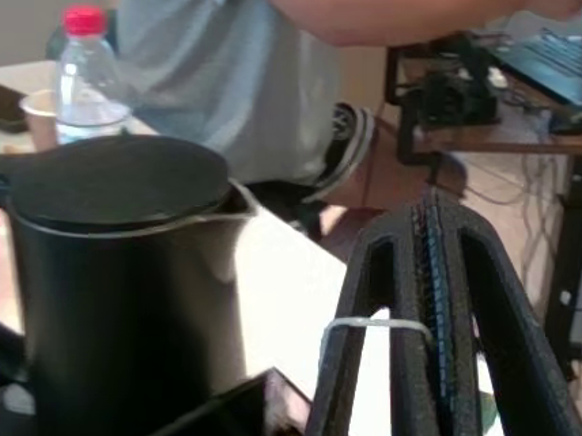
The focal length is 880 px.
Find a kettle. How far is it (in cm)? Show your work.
Pixel: (128, 208)
Opposite edges: (34, 154), (187, 410)
Size in the image = √((187 - 34)² + (410 - 154)²) = 298 px
Physical size ≈ 16.6 cm
Depth = focal length · physical size / size in the image = 880 · 16.6 / 298 = 49.0 cm
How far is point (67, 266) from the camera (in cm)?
44.4
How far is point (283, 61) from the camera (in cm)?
126.8
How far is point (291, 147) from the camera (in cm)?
137.2
